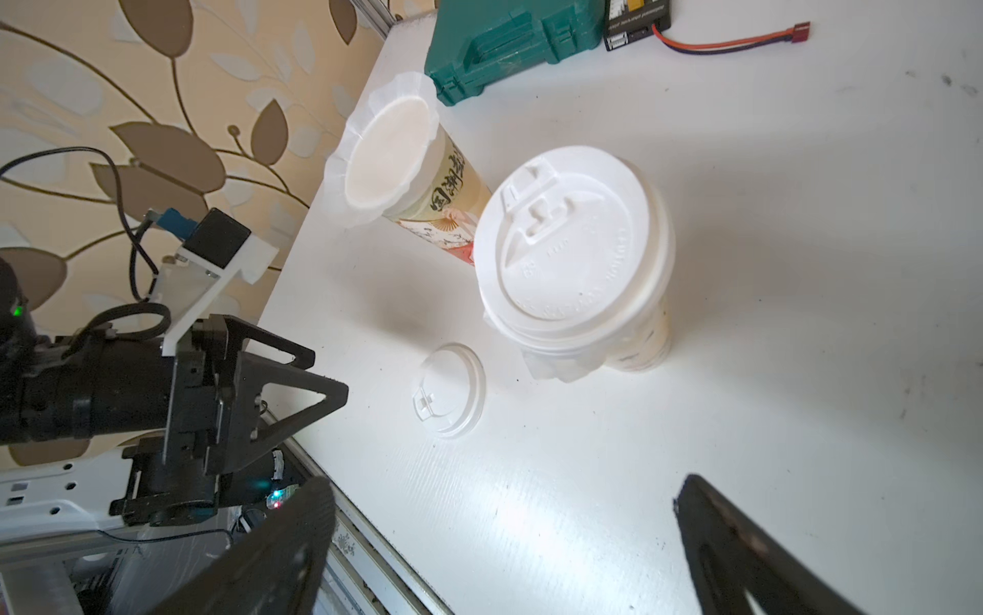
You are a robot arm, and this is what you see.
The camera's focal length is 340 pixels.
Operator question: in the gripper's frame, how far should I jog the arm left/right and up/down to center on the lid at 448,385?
left: 5.5 centimetres, down: 14.6 centimetres
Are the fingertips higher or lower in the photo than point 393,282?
lower
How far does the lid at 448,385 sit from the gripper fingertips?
27.2 centimetres
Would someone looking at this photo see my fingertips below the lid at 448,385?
yes
